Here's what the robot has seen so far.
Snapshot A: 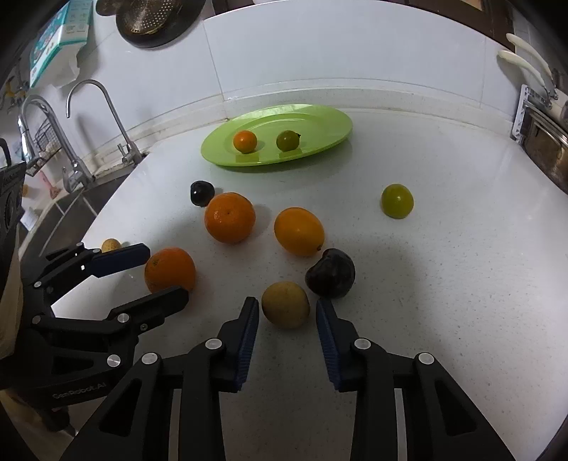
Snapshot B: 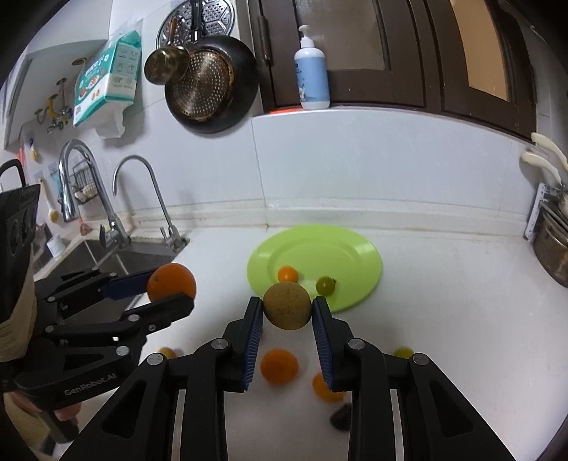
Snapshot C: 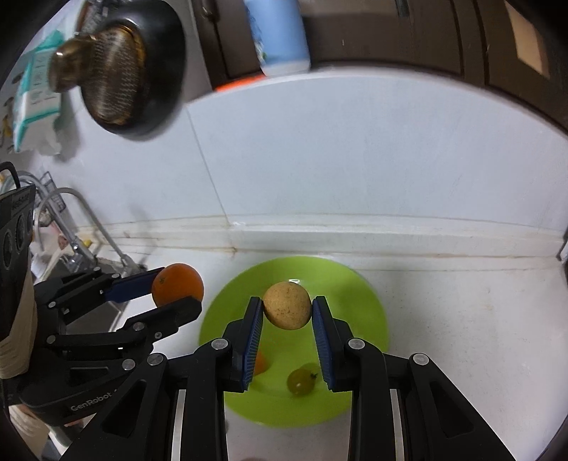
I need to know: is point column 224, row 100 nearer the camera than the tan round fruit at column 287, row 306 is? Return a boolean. false
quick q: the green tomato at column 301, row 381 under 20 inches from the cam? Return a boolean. true
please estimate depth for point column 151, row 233 Point column 151, row 233 sits about 15.7 inches away.
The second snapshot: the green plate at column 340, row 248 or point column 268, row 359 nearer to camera That would be point column 268, row 359.
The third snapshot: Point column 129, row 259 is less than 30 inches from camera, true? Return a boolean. true
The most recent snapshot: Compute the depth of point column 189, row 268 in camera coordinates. Approximately 5.7 inches.
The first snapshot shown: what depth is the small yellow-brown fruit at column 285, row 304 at Looks like 4.5 inches.
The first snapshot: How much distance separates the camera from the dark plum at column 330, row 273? 4.8 inches from the camera.
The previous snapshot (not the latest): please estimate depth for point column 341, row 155 Approximately 15.3 inches.
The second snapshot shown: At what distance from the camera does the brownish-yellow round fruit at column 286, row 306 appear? The camera is 4.2 inches from the brownish-yellow round fruit at column 286, row 306.
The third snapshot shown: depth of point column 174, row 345 9.9 inches, roughly.
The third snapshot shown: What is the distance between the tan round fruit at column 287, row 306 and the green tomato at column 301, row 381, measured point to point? I get 4.9 inches.
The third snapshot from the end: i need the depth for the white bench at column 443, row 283 Close to 4.9 inches.
